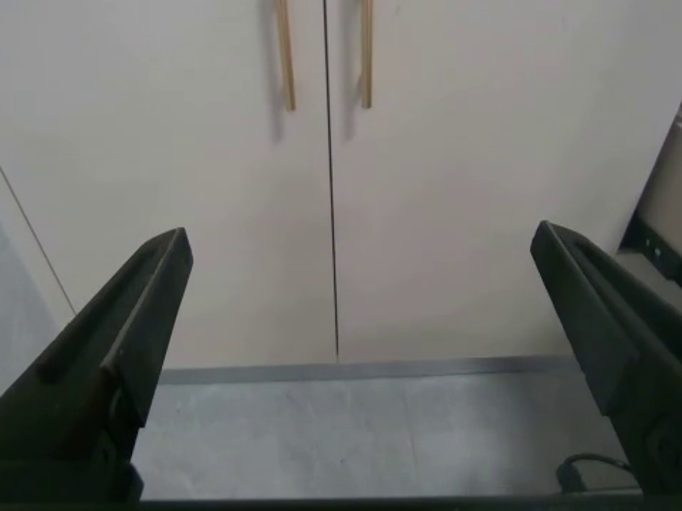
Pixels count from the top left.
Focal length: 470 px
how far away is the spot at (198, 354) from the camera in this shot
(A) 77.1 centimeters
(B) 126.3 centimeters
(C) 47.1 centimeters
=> (A) 77.1 centimeters
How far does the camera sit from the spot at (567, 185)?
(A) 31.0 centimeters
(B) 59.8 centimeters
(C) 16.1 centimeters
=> (B) 59.8 centimeters
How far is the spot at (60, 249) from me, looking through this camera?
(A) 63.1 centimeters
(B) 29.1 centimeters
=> (A) 63.1 centimeters
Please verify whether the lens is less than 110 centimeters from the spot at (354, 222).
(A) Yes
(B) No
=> (A) Yes
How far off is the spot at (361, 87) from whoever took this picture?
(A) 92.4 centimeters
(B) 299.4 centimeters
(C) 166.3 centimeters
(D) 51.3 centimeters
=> (D) 51.3 centimeters
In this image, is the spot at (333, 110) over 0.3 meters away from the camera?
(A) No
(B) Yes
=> (B) Yes
